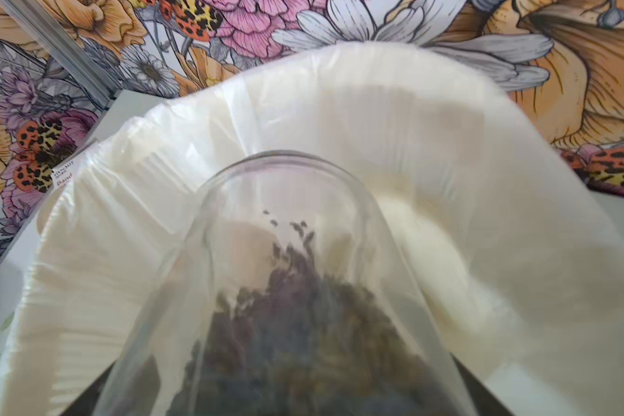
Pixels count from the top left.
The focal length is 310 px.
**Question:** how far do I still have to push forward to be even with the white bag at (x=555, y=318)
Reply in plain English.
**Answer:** The approach-axis offset between the TCP and the white bag at (x=555, y=318) is 2.7 cm.

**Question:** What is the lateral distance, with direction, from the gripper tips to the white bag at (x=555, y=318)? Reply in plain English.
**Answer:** The horizontal offset in the image from the tool tip to the white bag at (x=555, y=318) is 10.8 cm right.

